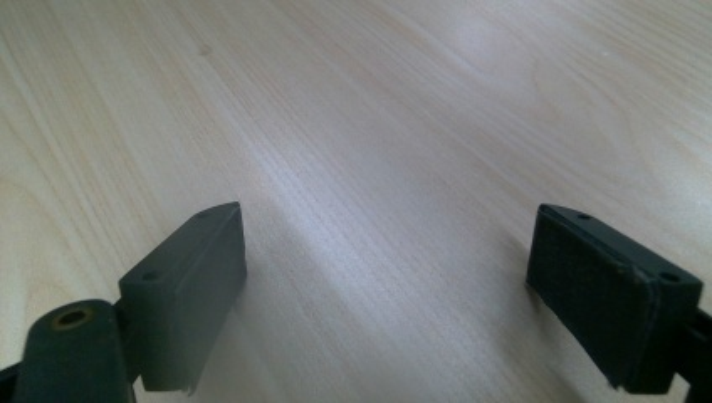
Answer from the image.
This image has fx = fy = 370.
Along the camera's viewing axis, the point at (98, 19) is 16.3 cm out.
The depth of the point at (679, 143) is 12.5 cm.
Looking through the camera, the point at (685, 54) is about 14.5 cm away.
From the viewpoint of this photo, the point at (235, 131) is 13.1 cm away.
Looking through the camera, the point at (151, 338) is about 6.0 cm away.
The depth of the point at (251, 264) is 10.8 cm.
